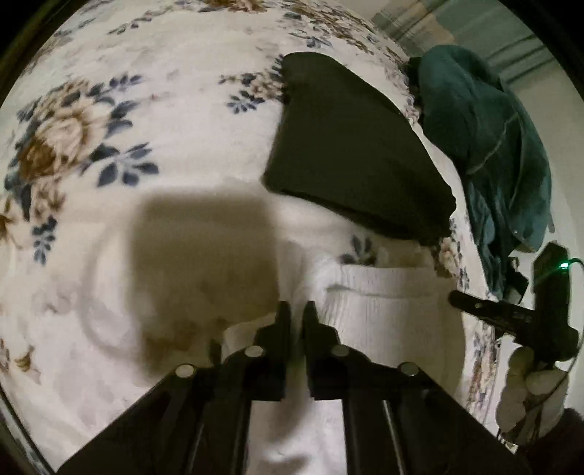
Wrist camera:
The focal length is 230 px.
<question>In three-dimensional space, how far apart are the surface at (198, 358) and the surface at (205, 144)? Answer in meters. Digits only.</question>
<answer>0.170</answer>
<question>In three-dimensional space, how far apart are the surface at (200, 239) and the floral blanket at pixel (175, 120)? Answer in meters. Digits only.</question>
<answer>0.115</answer>
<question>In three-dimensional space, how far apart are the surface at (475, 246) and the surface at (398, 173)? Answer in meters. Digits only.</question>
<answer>0.384</answer>
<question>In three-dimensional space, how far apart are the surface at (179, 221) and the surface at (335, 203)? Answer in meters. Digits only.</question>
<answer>0.136</answer>
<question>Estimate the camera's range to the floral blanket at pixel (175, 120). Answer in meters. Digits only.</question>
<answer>0.159</answer>
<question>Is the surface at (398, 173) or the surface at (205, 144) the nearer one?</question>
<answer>surface at (205, 144)</answer>
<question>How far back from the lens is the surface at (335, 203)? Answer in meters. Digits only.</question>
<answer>0.204</answer>
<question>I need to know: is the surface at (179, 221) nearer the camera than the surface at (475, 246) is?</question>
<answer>yes</answer>
